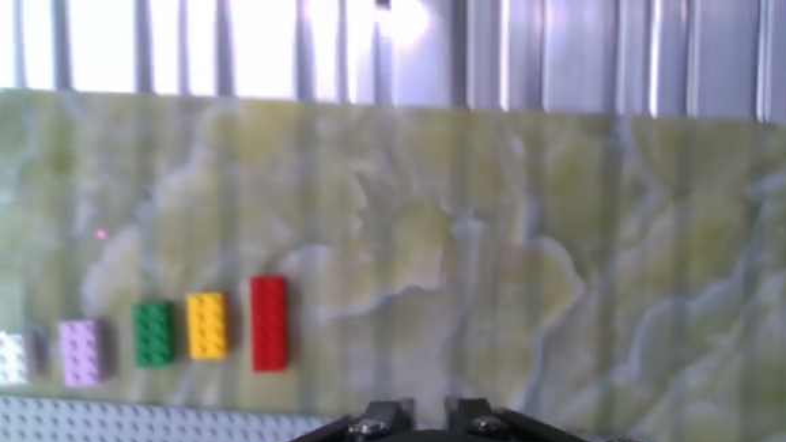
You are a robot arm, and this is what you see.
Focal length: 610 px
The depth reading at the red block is 12 inches.
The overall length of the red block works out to 2 inches.
